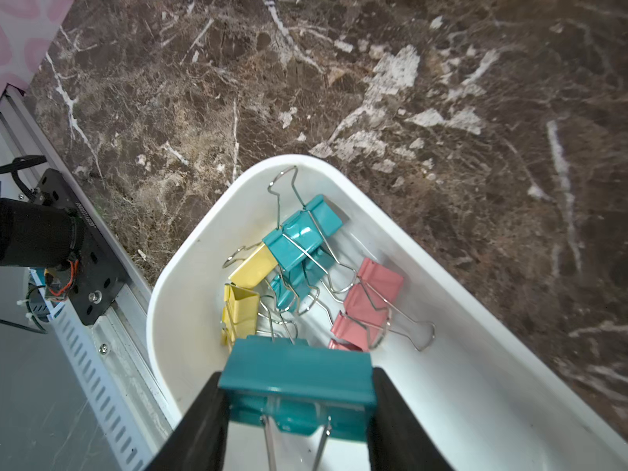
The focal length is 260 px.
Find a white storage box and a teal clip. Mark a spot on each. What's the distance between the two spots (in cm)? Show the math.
White storage box: pixel (499, 414), depth: about 15.2 cm
Teal clip: pixel (298, 383), depth: about 7.1 cm
Difference in the image plane: about 13.2 cm
Depth difference = 15.2 - 7.1 = 8.1 cm
Distance = sqrt(difference in the image plane^2 + depth difference^2) = sqrt(13.2^2 + 8.1^2) = 15.5 cm
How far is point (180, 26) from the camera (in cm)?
29.6
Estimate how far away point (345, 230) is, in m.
0.194
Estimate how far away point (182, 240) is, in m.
0.257
